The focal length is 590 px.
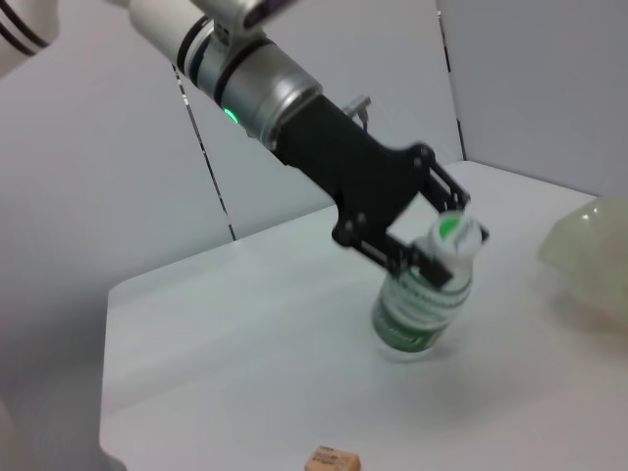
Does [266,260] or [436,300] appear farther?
[266,260]

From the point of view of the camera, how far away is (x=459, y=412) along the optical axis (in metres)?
0.435

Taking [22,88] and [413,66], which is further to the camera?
[413,66]

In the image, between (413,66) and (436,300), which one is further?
(413,66)

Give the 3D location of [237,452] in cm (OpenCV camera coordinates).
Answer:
(-6.3, 16.5, 45.8)

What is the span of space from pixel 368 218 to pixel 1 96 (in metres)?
0.607

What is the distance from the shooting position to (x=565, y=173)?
759 mm

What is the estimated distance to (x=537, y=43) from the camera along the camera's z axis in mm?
720

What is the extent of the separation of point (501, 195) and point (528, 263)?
0.209m

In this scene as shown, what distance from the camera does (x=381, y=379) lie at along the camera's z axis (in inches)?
19.53

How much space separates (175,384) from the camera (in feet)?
1.882

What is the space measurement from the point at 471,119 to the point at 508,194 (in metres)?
0.182

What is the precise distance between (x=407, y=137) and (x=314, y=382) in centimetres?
54.1

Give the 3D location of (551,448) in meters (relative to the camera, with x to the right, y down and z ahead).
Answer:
(0.147, 0.135, 0.382)

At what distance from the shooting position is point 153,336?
681 mm

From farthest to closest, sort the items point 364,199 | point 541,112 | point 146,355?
point 541,112
point 146,355
point 364,199

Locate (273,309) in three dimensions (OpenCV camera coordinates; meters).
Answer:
(-0.053, 0.081, 0.665)

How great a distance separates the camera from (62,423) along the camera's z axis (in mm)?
927

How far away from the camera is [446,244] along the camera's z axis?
0.392 m

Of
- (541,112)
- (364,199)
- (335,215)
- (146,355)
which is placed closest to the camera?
(364,199)

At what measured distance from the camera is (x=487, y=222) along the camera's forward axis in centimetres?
73.2

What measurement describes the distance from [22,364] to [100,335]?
0.380ft

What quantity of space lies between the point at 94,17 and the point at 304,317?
0.482 m
